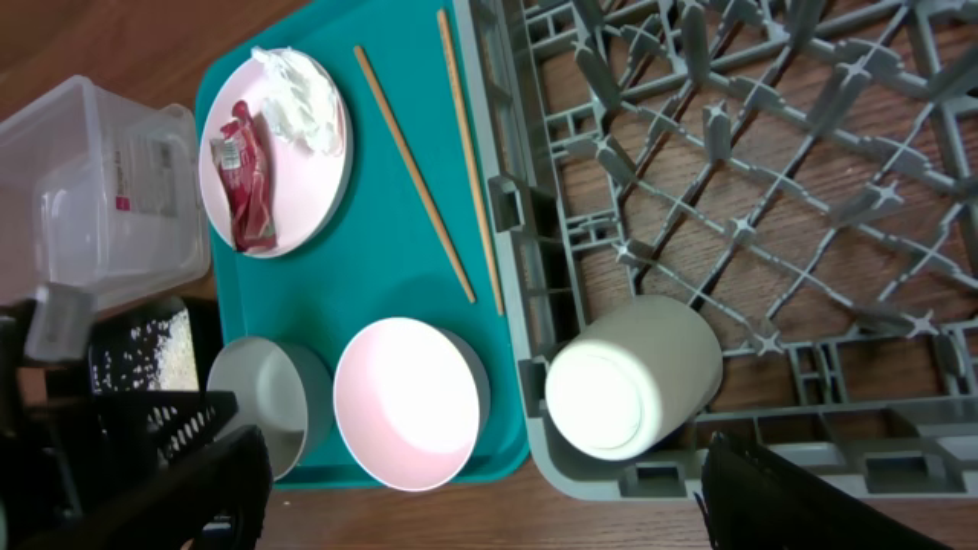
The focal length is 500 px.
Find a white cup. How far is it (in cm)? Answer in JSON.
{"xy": [636, 373], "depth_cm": 21.0}
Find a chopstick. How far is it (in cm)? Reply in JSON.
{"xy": [358, 51], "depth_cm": 41.9}
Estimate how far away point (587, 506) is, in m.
0.336
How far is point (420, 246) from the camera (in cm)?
39.4
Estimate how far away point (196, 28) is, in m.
0.526
